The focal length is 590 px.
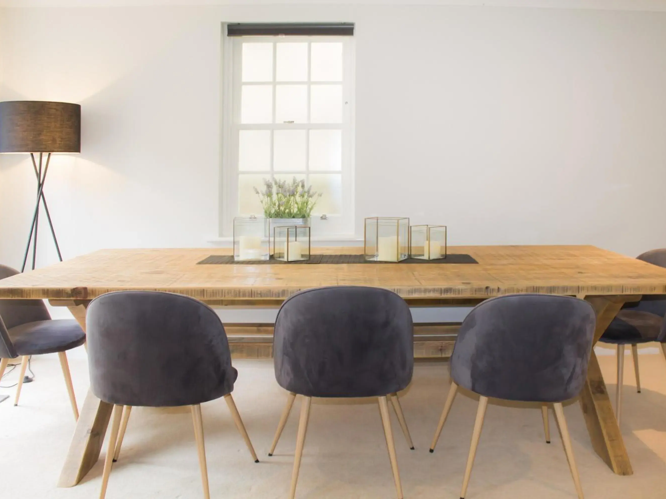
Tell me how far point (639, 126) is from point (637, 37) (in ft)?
2.07

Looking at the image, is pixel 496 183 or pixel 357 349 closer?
pixel 357 349

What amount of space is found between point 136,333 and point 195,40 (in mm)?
2767

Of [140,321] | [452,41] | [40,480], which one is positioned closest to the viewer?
[140,321]

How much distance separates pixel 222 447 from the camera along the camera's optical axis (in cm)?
281

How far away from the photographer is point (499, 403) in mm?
3298

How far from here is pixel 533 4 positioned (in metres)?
4.14

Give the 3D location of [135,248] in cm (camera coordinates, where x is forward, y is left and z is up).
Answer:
(375, 124, 0)

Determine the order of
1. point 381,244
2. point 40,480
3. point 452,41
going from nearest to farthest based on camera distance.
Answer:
1. point 40,480
2. point 381,244
3. point 452,41

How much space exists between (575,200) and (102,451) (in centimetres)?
343

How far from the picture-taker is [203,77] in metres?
4.22

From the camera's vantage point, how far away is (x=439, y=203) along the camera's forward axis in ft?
13.9

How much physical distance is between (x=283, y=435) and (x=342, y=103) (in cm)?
246

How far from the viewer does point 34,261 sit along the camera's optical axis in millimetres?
4123

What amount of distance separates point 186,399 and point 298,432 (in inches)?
19.0

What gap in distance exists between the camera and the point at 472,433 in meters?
2.68

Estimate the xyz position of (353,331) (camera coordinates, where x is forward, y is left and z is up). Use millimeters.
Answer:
(2106, -73, -292)

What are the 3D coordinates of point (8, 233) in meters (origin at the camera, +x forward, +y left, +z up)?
(4.30, 2.32, 0.12)

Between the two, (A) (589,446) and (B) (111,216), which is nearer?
(A) (589,446)

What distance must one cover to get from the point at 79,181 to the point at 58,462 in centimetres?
223

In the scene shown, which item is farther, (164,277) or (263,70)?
(263,70)

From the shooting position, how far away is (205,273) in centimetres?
270

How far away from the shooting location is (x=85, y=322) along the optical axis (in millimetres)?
2450
